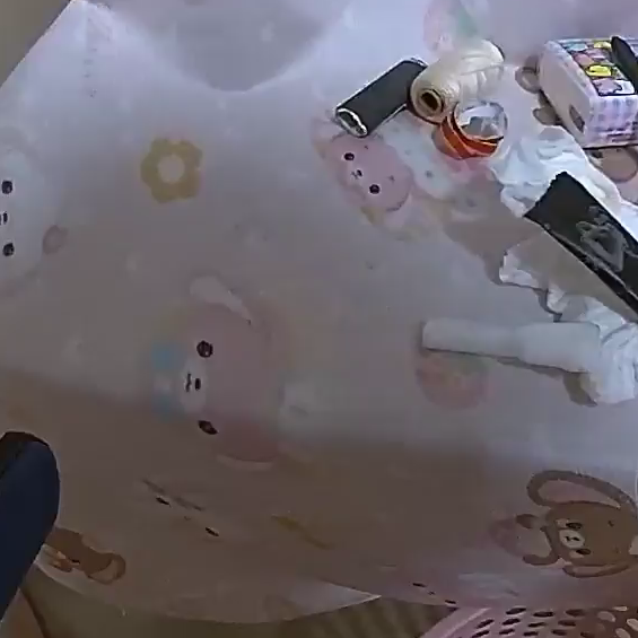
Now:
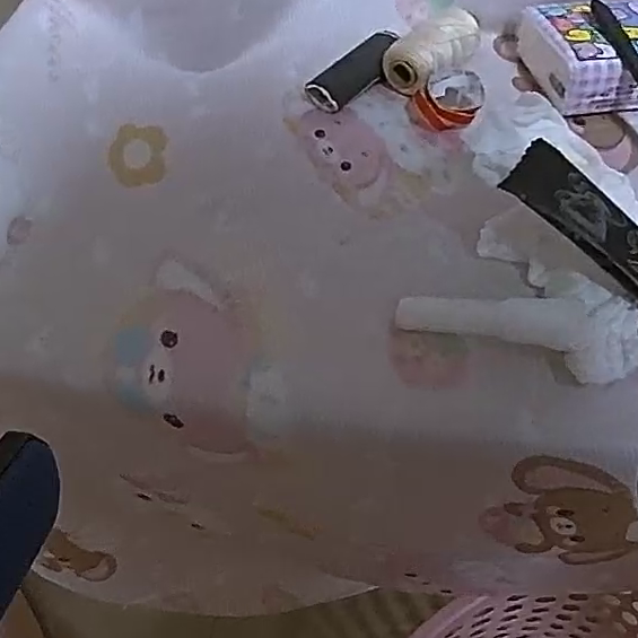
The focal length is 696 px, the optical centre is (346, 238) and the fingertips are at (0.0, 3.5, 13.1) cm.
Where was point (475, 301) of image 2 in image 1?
[496, 323]
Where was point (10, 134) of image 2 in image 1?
[46, 144]
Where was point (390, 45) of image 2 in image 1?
[418, 74]
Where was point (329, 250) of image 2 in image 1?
[357, 270]
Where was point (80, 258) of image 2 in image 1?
[114, 268]
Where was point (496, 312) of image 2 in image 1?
[515, 334]
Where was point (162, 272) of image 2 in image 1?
[195, 286]
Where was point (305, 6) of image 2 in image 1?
[335, 31]
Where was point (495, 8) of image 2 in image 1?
[517, 41]
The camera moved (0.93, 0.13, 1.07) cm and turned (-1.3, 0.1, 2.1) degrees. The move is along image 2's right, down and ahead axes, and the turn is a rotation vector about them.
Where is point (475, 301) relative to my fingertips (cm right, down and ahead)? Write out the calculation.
Same point in image 1: (496, 323)
Lens distortion: too large to triangulate
Estimated depth ≈ 20.4 cm
Right of the camera = (x - centre x) · depth / focal length = (475 - 346) · 20.4 / 696 = 3.8 cm
Down from the camera = (y - centre y) · depth / focal length = (301 - 238) · 20.4 / 696 = 1.8 cm
Offset = (right, down, depth) - fingertips = (3.8, 1.8, 20.4) - (0.0, 3.5, 13.1) = (3.8, -1.7, 7.3) cm
Between the fingers? no
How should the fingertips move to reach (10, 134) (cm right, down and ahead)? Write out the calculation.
Same point in image 1: (46, 144)
Lens distortion: too large to triangulate
Estimated depth ≈ 24.6 cm
Right of the camera ≈ -13.0 cm
Down from the camera ≈ -4.0 cm
Offset = (right, down, depth) - fingertips = (-13.0, -4.0, 24.6) - (0.0, 3.5, 13.1) = (-13.0, -7.5, 11.5) cm
Between the fingers? no
